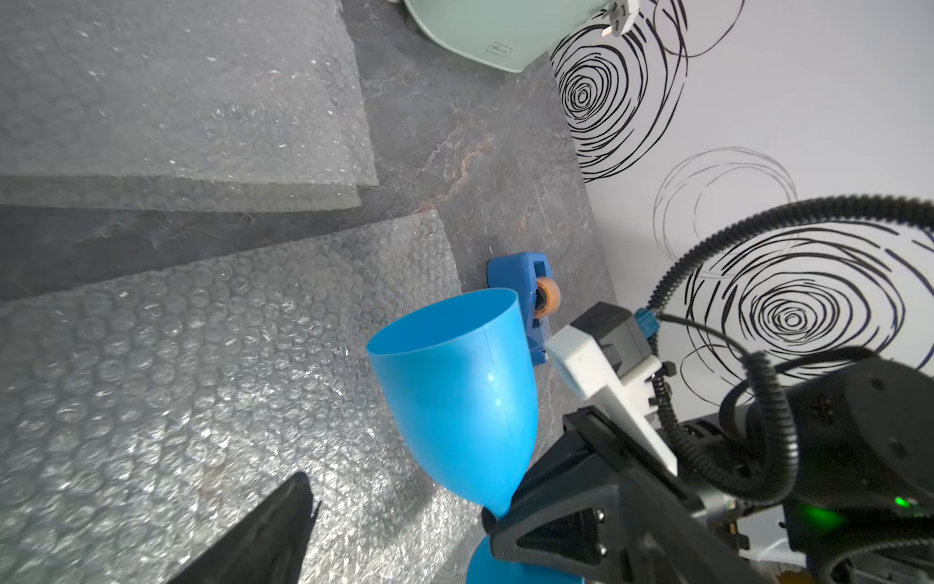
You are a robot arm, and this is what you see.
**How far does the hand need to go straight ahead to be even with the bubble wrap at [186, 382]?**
approx. 0.069 m

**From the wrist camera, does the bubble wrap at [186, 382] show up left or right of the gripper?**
left

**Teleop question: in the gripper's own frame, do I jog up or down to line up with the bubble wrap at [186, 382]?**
down

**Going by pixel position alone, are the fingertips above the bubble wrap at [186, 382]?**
no

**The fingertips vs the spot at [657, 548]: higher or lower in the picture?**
higher

